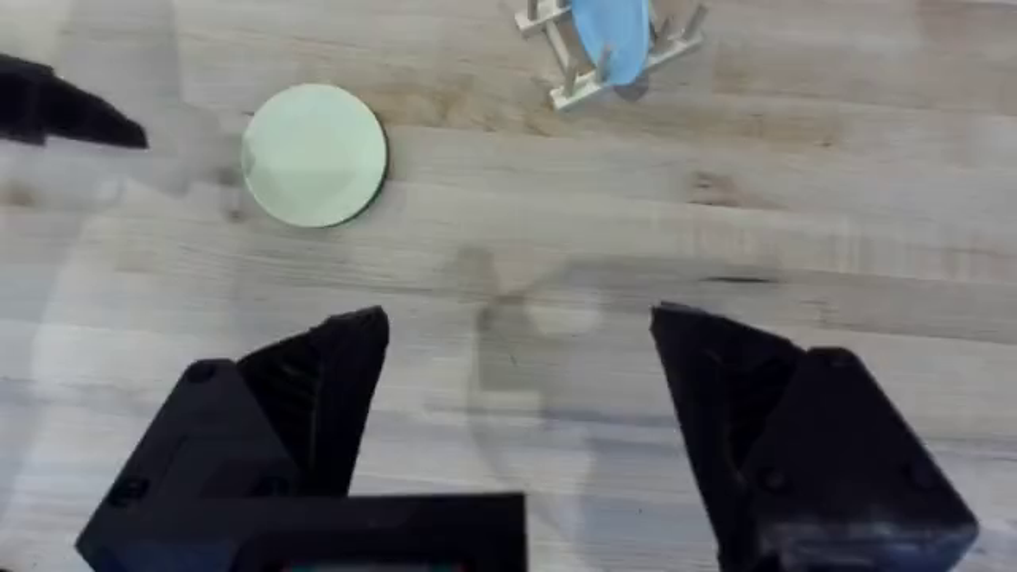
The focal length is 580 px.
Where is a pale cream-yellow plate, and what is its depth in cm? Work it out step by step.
Position in the image: (315, 148)
Edges: (242, 155), (386, 155)
Apparent size = 386 - 242 = 144 px
True size ≈ 11.7 cm
Depth = focal length · true size / apparent size = 580 · 11.7 / 144 = 47.1 cm
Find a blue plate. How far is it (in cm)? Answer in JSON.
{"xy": [623, 37], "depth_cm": 39.9}
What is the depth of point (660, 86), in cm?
46.8
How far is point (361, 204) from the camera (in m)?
0.46
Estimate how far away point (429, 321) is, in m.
0.46
